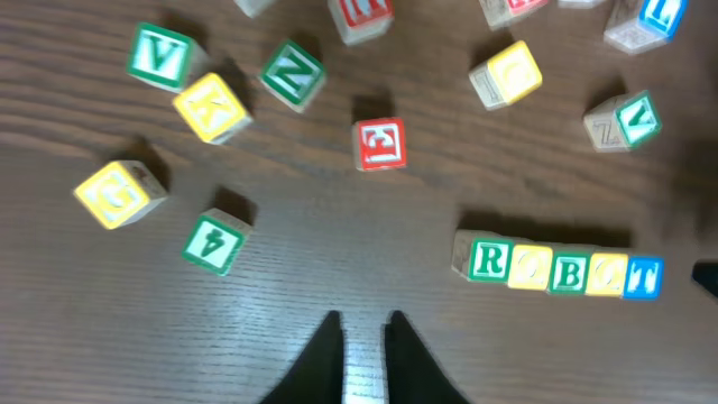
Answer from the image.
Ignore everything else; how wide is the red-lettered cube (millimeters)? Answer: 33
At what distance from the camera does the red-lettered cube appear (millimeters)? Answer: 229
